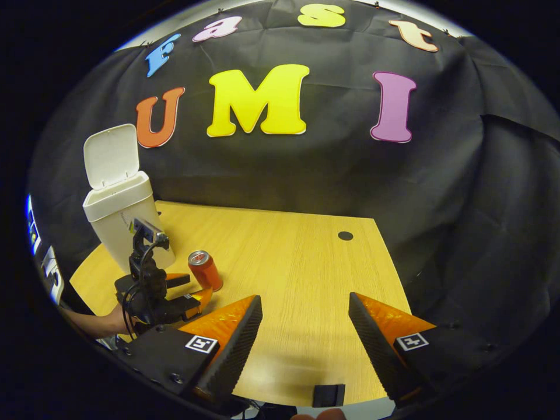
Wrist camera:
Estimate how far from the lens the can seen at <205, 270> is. About 356 mm
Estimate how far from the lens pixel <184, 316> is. About 225 mm
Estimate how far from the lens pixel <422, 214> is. About 574 mm
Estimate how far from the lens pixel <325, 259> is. About 504 mm
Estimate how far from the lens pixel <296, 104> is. About 491 mm
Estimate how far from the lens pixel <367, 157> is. About 531 mm
